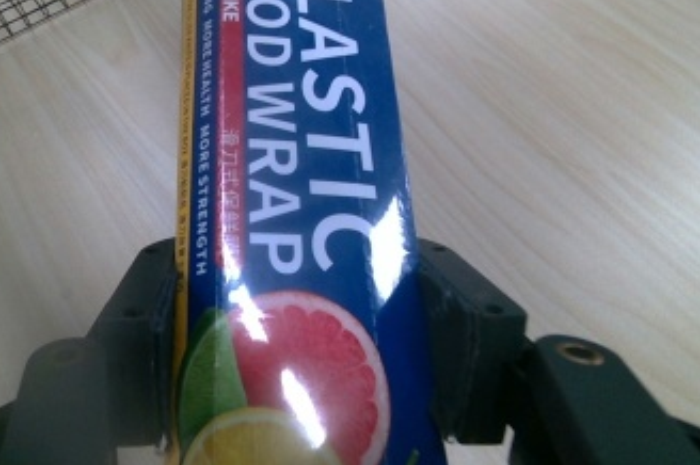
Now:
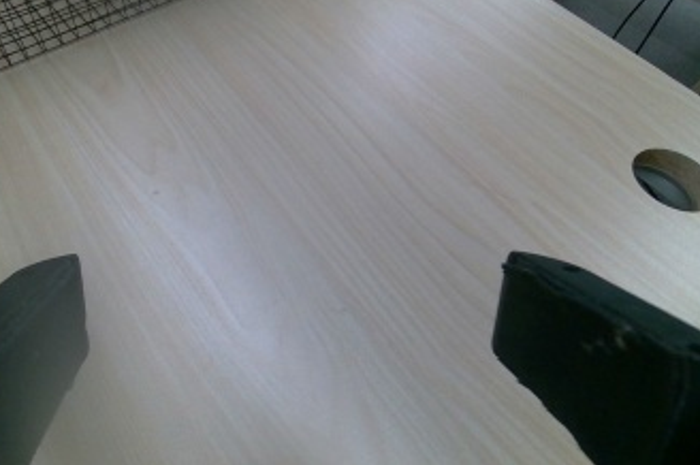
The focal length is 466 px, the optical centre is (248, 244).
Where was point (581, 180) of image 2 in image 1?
[667, 144]
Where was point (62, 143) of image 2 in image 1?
[77, 125]
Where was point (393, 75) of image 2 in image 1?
[444, 27]
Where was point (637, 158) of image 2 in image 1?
out of view
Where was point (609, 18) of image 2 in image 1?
out of view
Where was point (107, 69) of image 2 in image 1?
[119, 35]
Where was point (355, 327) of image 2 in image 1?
hidden
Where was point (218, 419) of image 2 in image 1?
hidden
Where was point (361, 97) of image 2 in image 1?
[409, 55]
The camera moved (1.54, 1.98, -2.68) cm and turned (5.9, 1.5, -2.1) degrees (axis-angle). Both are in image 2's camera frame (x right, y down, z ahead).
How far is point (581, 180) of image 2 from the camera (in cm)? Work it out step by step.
Match in image 1: (667, 144)
Lens distortion: small
With the camera's turn undone = (667, 144) rotated by (-5.9, -1.5, 2.1) degrees = (642, 209)
Shift in x = 642 - 581 = 61 px
Pixels from centre = 642 - 248 = 394 px
Depth = (focal length * move right - pixels from centre * move ahead) / shift = (466 * 1.54 - 394 * (-2.68)) / 61 = (717.64 - (-1055.92)) / 61 = 1773.56 / 61 = 29.1 cm
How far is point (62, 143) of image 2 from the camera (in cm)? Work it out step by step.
Match in image 1: (77, 125)
Lens distortion: small
With the camera's turn undone = (77, 125) rotated by (-5.9, -1.5, 2.1) degrees = (70, 168)
Shift in y = 168 - 143 = 25 px
Pixels from centre = 168 - 244 = -76 px
Depth = (focal length * move down - pixels from centre * move ahead) / shift = (466 * 1.98 - (-76) * (-2.68)) / 25 = (922.68 - 203.68) / 25 = 719 / 25 = 28.8 cm
